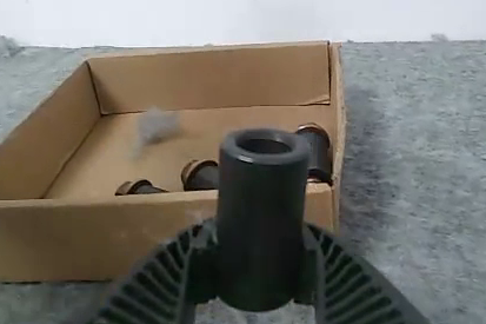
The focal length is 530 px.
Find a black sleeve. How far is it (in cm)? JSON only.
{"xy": [261, 218], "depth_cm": 10.4}
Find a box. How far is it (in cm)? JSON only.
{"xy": [137, 230], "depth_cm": 20.4}
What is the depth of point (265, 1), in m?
0.44
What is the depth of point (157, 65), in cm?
33.1
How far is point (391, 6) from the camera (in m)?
0.41
